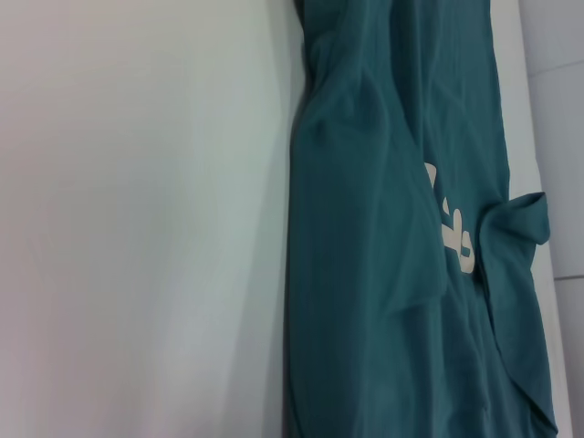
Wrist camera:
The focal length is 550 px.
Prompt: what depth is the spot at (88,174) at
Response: 14.3 centimeters.

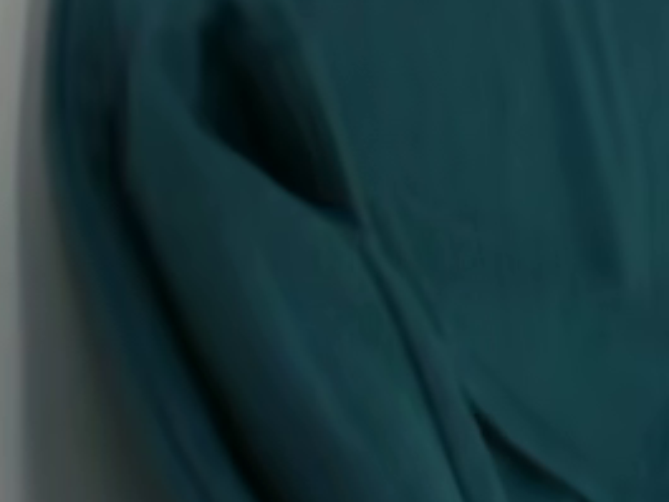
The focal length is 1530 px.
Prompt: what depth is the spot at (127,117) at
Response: 26.8 centimeters.

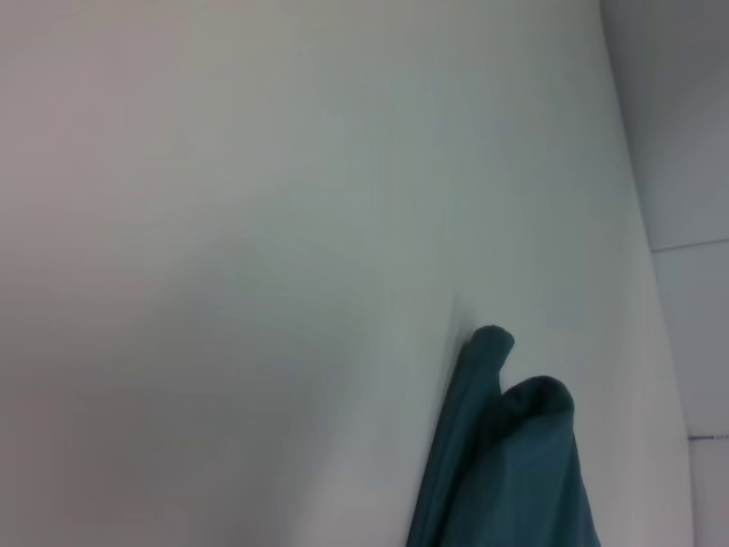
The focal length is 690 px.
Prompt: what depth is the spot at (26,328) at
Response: 10.0 centimeters.

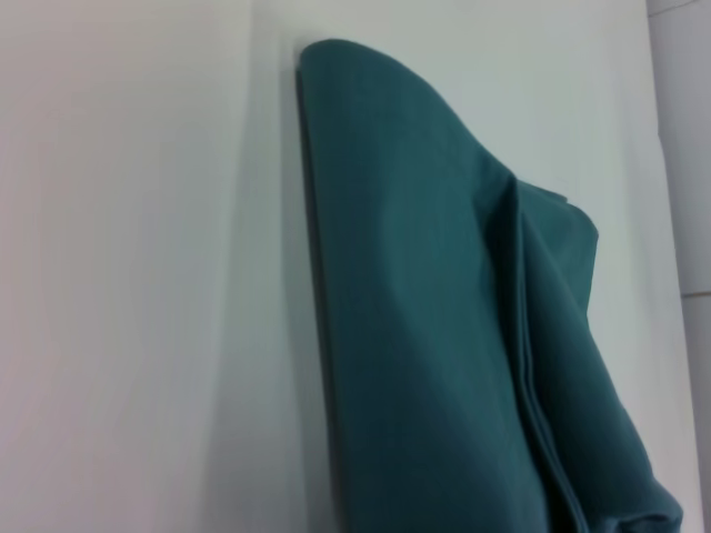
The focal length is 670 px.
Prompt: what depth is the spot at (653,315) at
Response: 67.4 centimeters.

